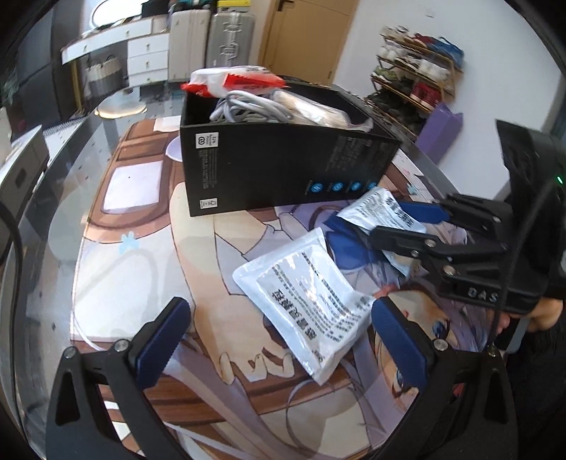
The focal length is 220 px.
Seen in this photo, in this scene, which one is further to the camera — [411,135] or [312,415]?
[411,135]

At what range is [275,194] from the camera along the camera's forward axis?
0.166 metres

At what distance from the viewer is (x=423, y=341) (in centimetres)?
6.3

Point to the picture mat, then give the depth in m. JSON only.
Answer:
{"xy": [134, 283], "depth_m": 0.114}

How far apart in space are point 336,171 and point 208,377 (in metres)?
0.169

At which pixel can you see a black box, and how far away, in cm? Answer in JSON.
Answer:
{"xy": [279, 166], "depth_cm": 14.4}

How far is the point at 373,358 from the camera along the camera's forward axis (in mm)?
117

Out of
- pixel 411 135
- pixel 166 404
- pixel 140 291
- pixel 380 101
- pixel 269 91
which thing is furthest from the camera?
pixel 380 101

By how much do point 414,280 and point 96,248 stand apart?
0.855 ft

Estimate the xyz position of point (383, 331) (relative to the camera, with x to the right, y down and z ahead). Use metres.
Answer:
(0.050, 0.047, 0.091)

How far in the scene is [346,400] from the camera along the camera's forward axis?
0.098m

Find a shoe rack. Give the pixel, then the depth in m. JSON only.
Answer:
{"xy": [417, 79], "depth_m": 1.024}

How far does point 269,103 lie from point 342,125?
0.267 feet

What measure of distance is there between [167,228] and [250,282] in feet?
0.249

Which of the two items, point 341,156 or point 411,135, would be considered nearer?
point 341,156

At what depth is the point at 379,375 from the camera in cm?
11.0

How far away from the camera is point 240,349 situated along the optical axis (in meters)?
0.108

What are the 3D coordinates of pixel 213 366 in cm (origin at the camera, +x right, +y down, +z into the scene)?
(-3.7, 7.1, 9.8)

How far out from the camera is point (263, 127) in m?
0.114

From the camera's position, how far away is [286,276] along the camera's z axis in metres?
0.128
